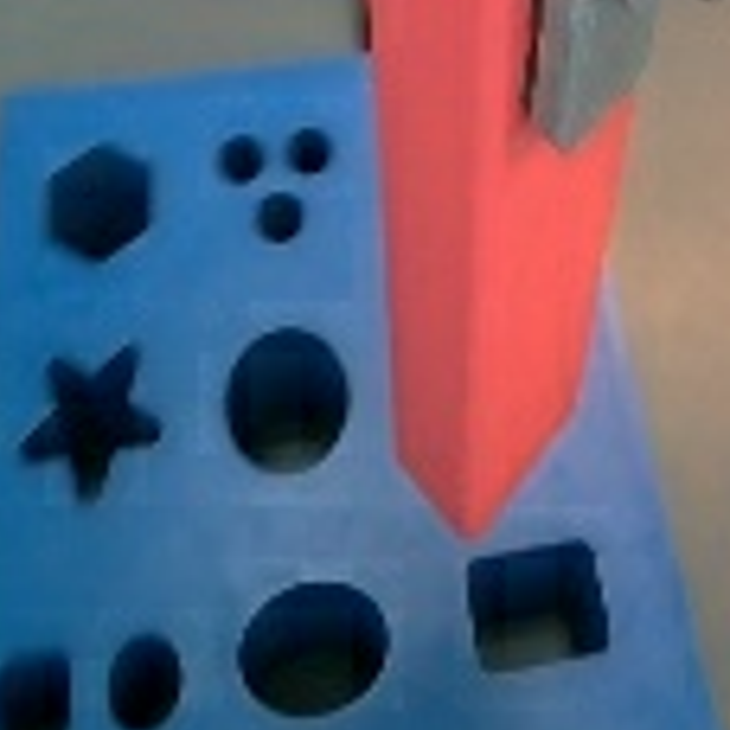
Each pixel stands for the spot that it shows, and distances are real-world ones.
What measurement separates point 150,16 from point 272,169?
5.55 inches

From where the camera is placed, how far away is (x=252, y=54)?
480 millimetres

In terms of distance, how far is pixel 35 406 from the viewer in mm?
350

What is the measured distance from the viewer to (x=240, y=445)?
380mm

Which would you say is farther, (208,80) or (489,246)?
(208,80)

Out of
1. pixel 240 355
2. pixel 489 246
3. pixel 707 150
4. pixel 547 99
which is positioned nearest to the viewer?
pixel 547 99

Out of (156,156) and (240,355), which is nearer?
(240,355)

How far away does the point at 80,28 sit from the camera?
1.593 ft

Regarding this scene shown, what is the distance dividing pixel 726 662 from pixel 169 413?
0.690 ft

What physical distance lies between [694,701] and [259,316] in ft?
0.572

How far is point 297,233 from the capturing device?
1.302ft

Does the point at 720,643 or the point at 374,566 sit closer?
the point at 374,566

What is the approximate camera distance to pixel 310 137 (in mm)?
401

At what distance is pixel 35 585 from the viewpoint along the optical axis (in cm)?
32.6

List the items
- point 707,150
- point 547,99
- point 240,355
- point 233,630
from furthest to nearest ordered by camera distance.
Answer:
1. point 707,150
2. point 240,355
3. point 233,630
4. point 547,99

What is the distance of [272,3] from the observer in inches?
19.42

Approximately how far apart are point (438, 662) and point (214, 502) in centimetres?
8.2

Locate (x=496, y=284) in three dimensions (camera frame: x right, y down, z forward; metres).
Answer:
(0.023, -0.011, 0.176)

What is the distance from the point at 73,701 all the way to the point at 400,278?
0.176m

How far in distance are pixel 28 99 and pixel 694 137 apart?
29.6 cm

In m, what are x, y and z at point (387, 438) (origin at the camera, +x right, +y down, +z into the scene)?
(0.008, 0.018, 0.348)

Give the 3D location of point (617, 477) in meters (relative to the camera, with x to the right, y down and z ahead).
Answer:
(0.086, 0.028, 0.342)

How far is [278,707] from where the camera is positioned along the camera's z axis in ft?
1.176
